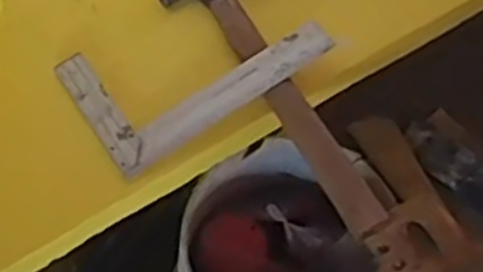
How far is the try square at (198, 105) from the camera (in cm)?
85.8
